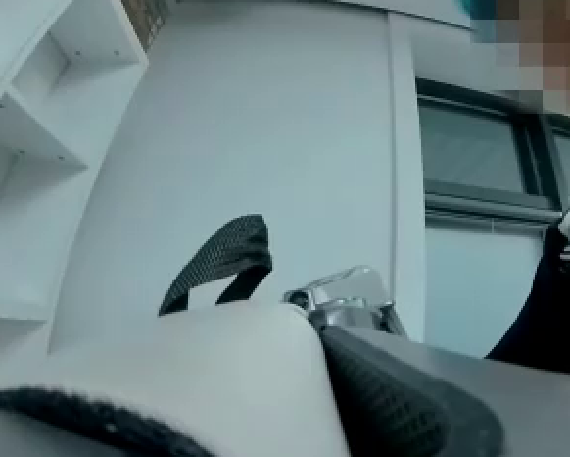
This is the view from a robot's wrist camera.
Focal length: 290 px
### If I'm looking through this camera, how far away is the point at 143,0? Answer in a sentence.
The point at 143,0 is at a depth of 98.1 centimetres.

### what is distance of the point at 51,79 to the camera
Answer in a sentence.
Along the camera's viewing axis, the point at 51,79 is 62.3 centimetres out.

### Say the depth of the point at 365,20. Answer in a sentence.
From where the picture was taken, the point at 365,20 is about 116.7 centimetres away.

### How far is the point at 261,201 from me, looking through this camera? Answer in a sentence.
The camera's distance to the point at 261,201 comes out to 90.7 centimetres.

